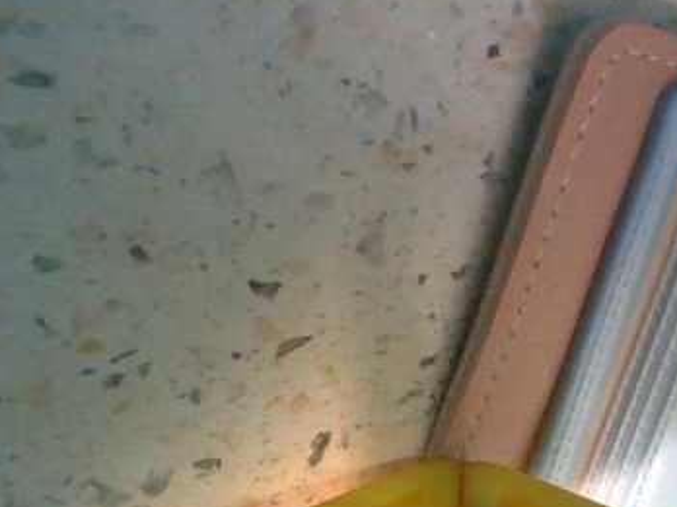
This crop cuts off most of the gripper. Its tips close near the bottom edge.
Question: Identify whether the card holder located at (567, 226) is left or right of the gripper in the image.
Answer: Going by the photo, right.

